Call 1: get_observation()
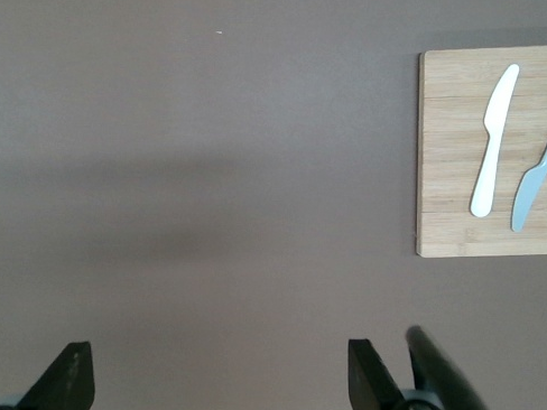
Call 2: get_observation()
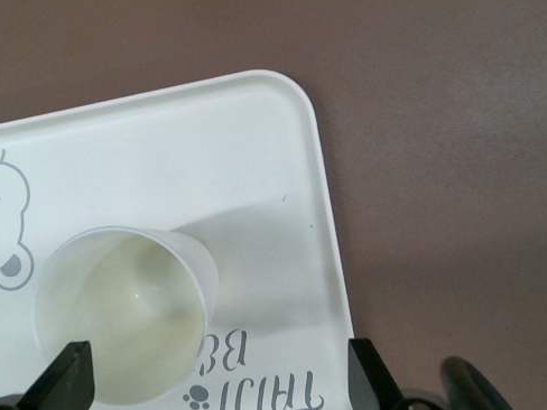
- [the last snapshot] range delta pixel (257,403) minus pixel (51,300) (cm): 6.6
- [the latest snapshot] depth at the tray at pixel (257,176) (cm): 25.6
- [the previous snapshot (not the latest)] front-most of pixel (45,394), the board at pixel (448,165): pixel (45,394)
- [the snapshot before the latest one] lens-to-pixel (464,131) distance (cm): 50.7
